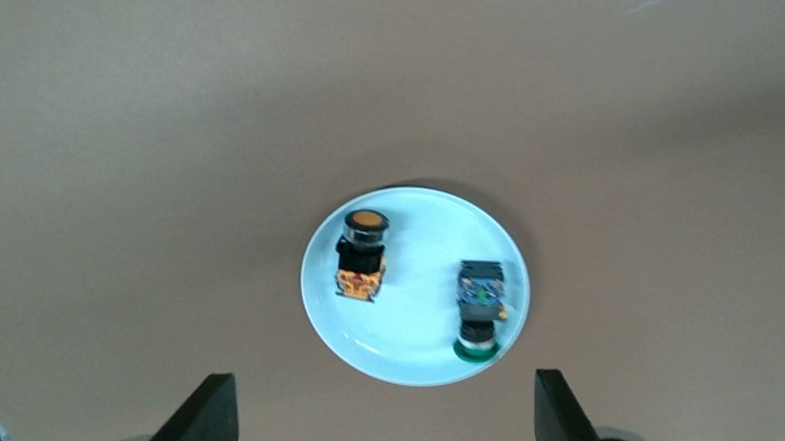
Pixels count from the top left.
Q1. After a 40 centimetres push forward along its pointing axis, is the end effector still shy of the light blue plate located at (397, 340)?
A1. no

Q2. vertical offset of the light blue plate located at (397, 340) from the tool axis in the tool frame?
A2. down by 9.4 centimetres

